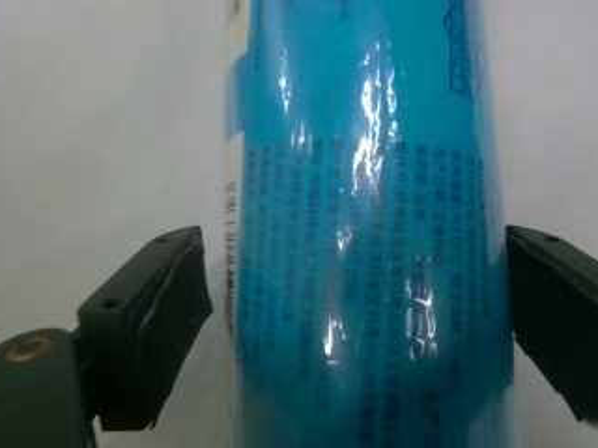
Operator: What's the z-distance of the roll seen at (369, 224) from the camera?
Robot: Approx. 6.8 centimeters.
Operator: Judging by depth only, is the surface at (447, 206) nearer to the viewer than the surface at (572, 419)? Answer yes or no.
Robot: Yes.
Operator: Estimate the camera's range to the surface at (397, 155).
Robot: Approx. 7.0 centimeters.
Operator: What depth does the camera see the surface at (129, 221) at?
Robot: Approx. 12.1 centimeters.
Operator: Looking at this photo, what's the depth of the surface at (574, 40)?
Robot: Approx. 12.9 centimeters.
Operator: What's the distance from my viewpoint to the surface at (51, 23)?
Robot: Approx. 12.9 centimeters.
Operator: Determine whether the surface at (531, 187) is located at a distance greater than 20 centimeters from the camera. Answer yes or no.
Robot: No.
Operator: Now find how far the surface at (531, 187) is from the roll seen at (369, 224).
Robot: Approx. 8.3 centimeters.
